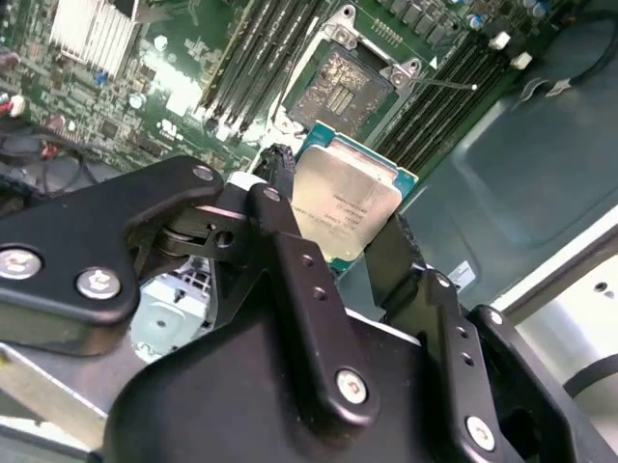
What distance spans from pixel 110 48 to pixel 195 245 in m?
0.216

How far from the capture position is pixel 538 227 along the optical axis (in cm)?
18.5

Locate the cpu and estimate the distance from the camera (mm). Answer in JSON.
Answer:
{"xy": [346, 205], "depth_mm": 147}

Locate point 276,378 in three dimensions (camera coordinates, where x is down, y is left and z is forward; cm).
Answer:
(2.5, 0.5, 6.5)

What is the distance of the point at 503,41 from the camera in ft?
0.756

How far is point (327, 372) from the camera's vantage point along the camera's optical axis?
61 millimetres

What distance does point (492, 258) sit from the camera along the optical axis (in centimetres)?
19.9

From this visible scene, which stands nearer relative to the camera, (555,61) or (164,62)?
(555,61)

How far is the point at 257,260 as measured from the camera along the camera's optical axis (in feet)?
0.304

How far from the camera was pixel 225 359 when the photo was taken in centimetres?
6.3

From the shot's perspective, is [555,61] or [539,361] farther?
[555,61]

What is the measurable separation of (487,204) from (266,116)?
160 mm

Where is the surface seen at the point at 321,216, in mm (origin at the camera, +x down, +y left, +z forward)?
(-5, -5, 150)

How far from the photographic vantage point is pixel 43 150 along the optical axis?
28.7cm

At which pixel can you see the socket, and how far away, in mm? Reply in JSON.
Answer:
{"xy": [339, 89], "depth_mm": 264}

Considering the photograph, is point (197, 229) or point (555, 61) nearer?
point (197, 229)

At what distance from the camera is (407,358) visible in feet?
0.281

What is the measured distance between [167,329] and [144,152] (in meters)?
0.136

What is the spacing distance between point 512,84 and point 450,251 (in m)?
0.127
